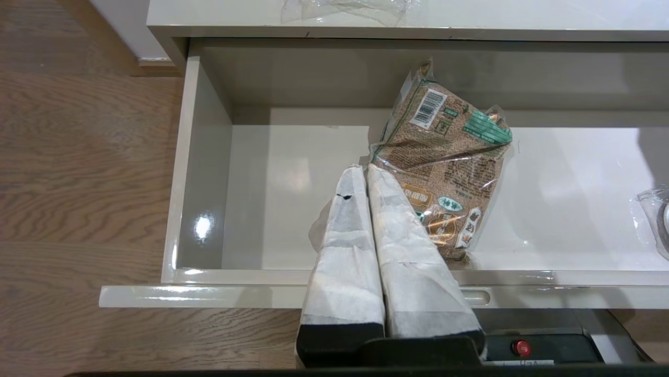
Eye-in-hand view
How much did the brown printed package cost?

Can't tell from the photo.

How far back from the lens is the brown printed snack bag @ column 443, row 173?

Approximately 50.5 cm.

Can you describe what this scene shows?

The camera looks down on an open, pale, glossy drawer above a wood-look floor. A brown printed plastic package lies inside it, and another clear-wrapped item is partly visible at the right edge. Two gripper fingers covered in whitish material reach into the drawer from the bottom of the view.

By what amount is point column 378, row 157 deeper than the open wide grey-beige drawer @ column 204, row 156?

Something like 7.6 cm.

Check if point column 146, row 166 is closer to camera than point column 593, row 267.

nope

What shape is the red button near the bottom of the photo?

The red button is round.

